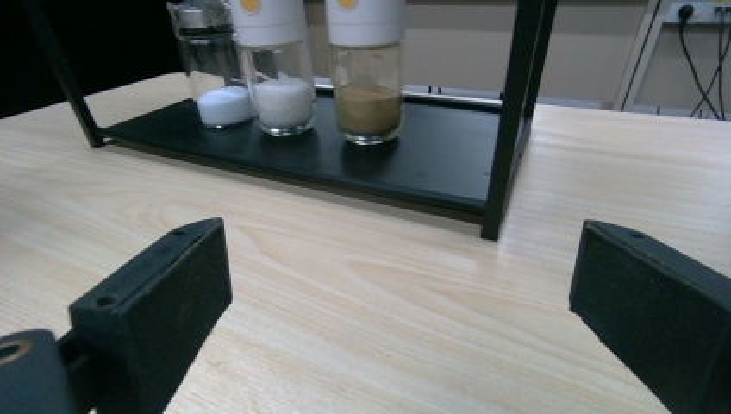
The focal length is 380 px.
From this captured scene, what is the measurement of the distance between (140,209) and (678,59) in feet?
5.356

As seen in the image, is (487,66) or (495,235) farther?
(487,66)

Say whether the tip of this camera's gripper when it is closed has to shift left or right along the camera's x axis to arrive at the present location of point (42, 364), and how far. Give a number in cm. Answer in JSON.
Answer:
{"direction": "left", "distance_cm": 5.3}

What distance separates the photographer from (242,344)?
170mm

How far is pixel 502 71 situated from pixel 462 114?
1315 mm

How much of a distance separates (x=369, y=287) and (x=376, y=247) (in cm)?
3.3

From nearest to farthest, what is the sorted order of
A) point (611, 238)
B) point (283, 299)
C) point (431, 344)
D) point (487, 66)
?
point (611, 238) < point (431, 344) < point (283, 299) < point (487, 66)

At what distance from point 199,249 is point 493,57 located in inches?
64.98

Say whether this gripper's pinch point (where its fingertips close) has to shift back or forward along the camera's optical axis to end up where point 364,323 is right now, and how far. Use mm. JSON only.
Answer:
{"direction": "forward", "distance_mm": 65}

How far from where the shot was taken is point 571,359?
158 millimetres

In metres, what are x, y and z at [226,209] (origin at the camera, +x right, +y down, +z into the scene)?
(-0.098, 0.001, 0.267)

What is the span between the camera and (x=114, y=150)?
0.366 meters

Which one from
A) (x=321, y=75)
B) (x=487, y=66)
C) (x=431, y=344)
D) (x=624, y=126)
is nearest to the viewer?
(x=431, y=344)

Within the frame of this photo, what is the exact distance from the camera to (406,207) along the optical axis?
26.1cm

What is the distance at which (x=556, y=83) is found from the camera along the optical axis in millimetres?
1460

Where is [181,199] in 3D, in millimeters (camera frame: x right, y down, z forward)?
(-138, -7, 282)

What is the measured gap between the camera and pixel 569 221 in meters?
0.241

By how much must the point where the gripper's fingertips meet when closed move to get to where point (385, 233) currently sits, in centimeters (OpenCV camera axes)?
(0.4, 0.8, 12.4)

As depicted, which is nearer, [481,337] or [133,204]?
[481,337]

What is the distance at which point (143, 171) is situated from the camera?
32.5 centimetres

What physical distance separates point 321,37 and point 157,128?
1.535 meters

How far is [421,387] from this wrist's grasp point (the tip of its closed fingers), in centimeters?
7.5

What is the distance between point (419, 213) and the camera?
0.254 metres

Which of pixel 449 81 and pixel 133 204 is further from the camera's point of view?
pixel 449 81

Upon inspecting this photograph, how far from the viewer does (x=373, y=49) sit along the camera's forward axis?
0.902ft

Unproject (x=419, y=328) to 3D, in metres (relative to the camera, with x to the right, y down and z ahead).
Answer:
(0.026, 0.056, 0.174)

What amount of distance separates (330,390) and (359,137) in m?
0.213
